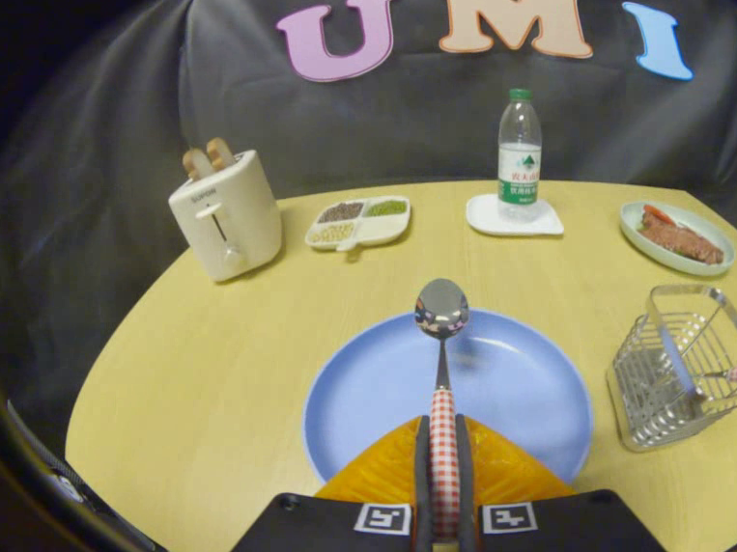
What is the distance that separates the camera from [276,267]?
0.459m

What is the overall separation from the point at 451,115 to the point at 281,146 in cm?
41.6

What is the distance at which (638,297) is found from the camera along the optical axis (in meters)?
0.262

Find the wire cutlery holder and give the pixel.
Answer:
(672, 371)

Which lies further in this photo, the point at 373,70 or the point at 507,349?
the point at 373,70

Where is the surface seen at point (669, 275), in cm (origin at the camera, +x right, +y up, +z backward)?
(38.7, 1.0, -27.4)

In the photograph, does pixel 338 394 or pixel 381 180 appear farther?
pixel 381 180

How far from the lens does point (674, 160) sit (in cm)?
43.5

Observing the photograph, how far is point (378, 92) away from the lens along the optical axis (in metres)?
0.583

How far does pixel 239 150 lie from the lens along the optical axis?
0.745 meters

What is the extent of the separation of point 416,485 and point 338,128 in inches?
29.67

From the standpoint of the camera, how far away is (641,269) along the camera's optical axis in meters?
0.298

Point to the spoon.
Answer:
(441, 308)

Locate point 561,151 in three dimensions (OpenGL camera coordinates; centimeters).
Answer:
(40.3, 33.3, -55.4)

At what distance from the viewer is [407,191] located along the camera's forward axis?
615 mm

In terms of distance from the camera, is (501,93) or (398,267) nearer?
(398,267)

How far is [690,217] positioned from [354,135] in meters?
0.725

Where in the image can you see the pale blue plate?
(498,375)

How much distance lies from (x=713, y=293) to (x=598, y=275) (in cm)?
18.8

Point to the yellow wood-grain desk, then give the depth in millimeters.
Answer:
[209,390], 290 millimeters

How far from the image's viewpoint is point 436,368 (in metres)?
0.251
